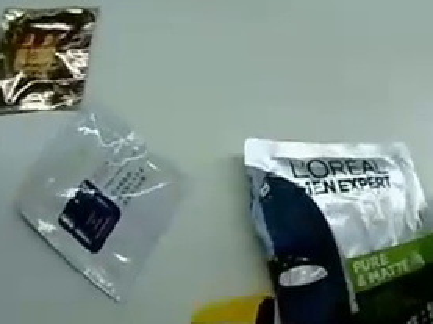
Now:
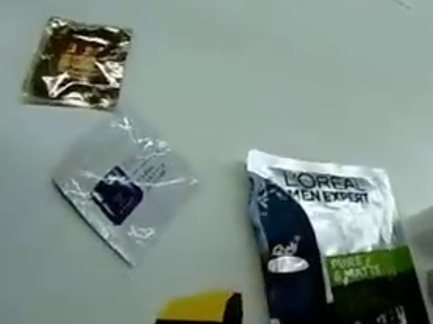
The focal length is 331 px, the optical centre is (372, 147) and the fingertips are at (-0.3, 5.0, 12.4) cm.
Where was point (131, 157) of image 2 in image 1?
[103, 165]
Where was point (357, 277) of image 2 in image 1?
[383, 279]
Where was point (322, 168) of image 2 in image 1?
[335, 150]
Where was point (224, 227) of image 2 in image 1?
[222, 238]
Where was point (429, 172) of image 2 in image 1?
out of view
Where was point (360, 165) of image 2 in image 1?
[377, 142]
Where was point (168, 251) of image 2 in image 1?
[159, 274]
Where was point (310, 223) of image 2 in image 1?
[325, 219]
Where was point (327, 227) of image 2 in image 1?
[345, 223]
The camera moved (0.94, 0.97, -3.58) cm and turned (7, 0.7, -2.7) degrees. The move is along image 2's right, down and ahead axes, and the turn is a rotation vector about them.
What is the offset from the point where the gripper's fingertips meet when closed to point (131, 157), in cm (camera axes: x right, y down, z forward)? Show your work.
In image 1: (103, 165)
Lens distortion: too large to triangulate
Depth ≈ 13.9 cm
Right of the camera ≈ -12.5 cm
Down from the camera ≈ 0.5 cm
Offset = (right, down, depth) - fingertips = (-12.5, 0.5, 13.9) - (-0.3, 5.0, 12.4) = (-12.2, -4.5, 1.5) cm
Between the fingers? no
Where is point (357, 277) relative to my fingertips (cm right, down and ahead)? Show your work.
In image 1: (383, 279)
Lens distortion: small
Corrected for the turn = (383, 279) rotated by (-7, -0.7, 2.7) degrees = (372, 329)
Shift in y = 329 - 277 = 52 px
Pixels from centre = 329 - 147 = 182 px
Depth = (focal length · move down - pixels from centre · move ahead) / shift = (331 · 0.97 - 182 · (-3.58)) / 52 = (321.07 - (-651.56)) / 52 = 972.63 / 52 = 18.7 cm
Right of the camera ≈ -0.9 cm
Down from the camera ≈ 7.7 cm
Offset = (right, down, depth) - fingertips = (-0.9, 7.7, 18.7) - (-0.3, 5.0, 12.4) = (-0.6, 2.7, 6.3) cm
Between the fingers? no
